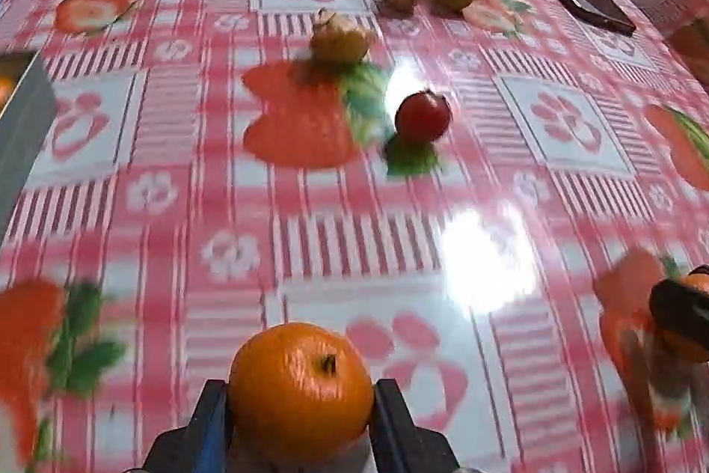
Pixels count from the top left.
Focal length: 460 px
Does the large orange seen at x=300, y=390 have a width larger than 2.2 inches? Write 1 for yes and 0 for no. 0
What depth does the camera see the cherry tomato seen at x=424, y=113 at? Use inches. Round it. 7 inches
